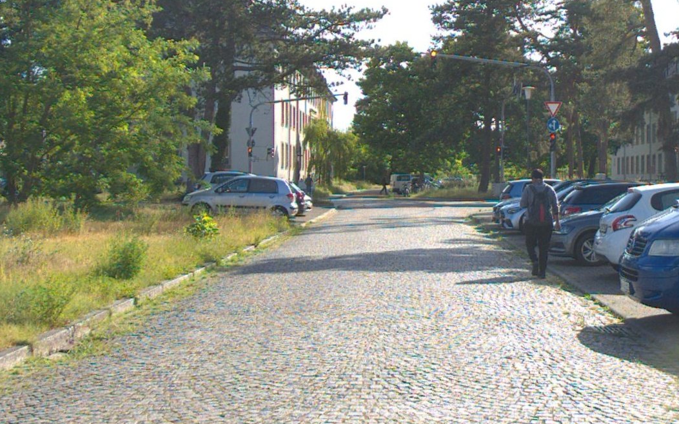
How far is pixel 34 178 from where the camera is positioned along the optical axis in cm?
3352

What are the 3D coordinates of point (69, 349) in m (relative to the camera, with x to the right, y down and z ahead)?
(-2.68, 1.31, 10.73)

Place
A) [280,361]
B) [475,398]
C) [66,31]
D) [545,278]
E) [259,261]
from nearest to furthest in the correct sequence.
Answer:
1. [475,398]
2. [280,361]
3. [545,278]
4. [259,261]
5. [66,31]

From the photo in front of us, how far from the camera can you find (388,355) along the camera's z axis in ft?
30.0

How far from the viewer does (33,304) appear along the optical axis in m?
11.2

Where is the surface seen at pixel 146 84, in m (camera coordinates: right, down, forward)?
(-5.87, -3.75, 32.33)

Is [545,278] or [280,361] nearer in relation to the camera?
[280,361]

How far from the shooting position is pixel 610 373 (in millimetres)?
8546

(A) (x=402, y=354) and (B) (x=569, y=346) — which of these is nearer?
(A) (x=402, y=354)

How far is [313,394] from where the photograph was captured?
7.74 m

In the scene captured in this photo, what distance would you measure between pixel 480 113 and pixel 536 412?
69803 mm

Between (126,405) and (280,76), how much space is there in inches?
1891

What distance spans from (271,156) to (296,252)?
171 feet

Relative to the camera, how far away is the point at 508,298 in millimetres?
13621

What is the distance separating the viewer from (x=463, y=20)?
74.6 meters

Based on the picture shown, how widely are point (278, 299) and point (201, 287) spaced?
258 centimetres

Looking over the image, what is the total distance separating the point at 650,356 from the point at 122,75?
24.6 metres

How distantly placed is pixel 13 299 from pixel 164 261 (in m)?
6.07

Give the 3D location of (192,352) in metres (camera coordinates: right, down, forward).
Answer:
(-1.33, 1.22, 9.70)

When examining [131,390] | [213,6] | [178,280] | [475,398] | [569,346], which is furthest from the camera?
[213,6]

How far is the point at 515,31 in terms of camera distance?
71715 mm

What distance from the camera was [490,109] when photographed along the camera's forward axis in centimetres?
7454

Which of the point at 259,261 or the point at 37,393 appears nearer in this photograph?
the point at 37,393
